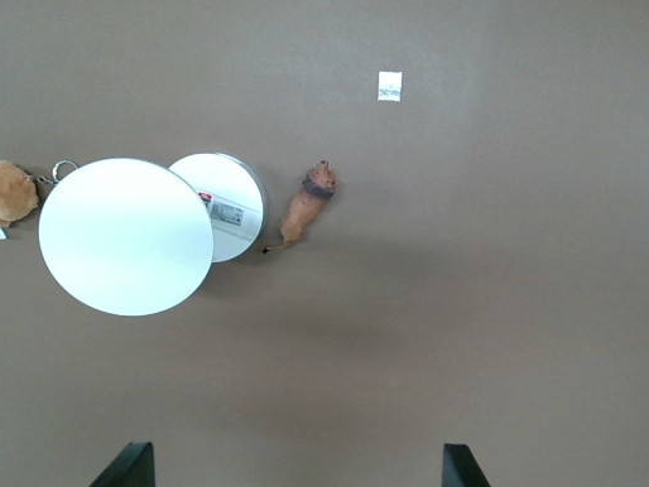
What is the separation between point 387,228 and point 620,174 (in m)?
0.269

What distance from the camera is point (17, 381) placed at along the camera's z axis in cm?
62.3

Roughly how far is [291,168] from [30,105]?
0.961 ft

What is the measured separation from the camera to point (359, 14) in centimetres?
51.9

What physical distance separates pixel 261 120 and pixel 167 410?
1.272ft

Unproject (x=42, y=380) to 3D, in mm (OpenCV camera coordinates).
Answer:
(-364, 177, 622)

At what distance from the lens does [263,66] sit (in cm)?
53.2

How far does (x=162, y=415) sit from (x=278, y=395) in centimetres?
15.7

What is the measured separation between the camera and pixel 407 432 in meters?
0.627

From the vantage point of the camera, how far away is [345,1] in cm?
51.6

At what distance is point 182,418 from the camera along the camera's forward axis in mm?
630

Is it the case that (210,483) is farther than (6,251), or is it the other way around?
(210,483)

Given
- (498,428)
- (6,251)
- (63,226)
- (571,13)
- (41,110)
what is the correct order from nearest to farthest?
(63,226) < (571,13) < (41,110) < (6,251) < (498,428)

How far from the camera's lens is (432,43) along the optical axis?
1.716ft

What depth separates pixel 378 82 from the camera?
53.3cm

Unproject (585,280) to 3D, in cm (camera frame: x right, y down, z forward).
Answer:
(31.2, 4.5, 57.7)

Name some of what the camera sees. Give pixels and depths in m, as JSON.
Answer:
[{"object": "lion statue", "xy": [308, 206], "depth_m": 0.511}]
